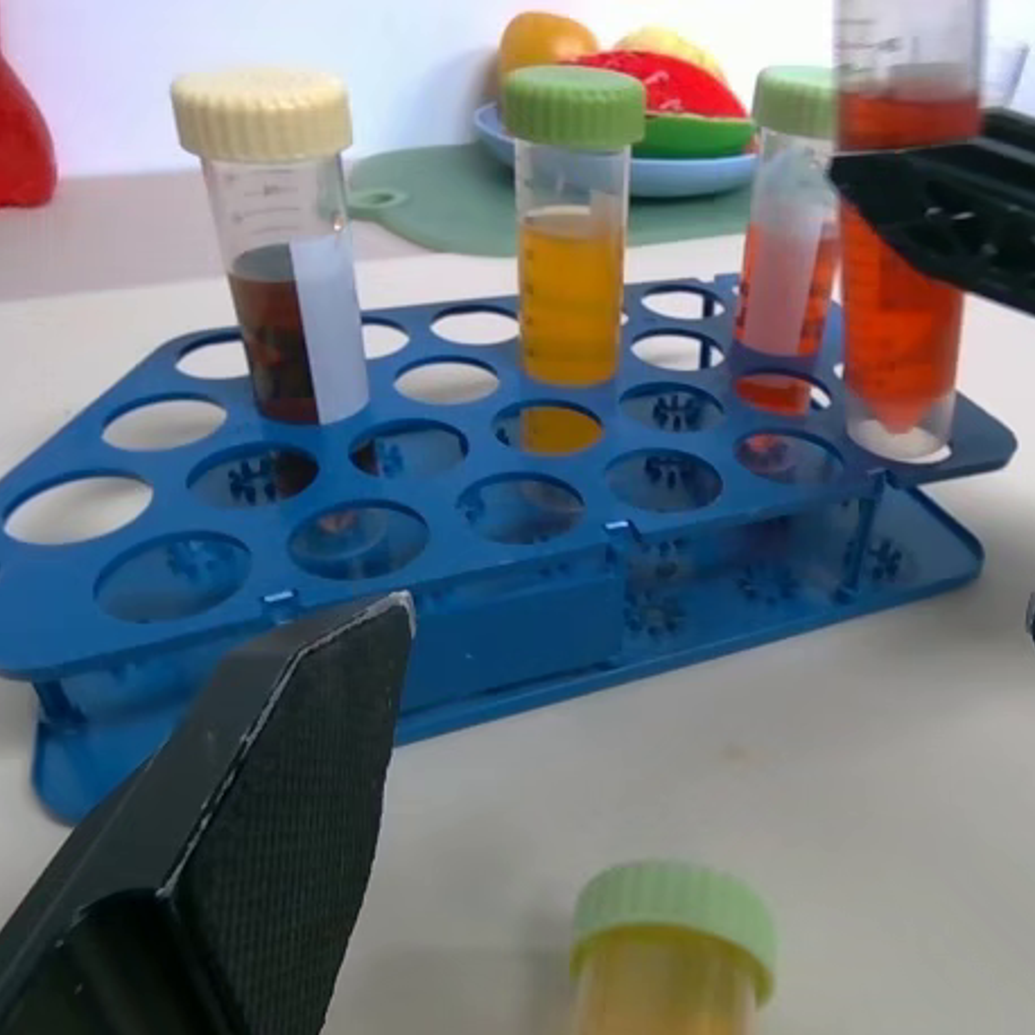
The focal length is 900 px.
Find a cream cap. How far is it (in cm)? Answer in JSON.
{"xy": [263, 116], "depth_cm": 17.9}
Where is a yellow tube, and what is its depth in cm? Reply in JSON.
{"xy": [660, 981], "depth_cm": 13.6}
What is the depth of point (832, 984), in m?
0.16
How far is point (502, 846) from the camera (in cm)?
17.8
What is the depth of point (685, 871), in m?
0.15
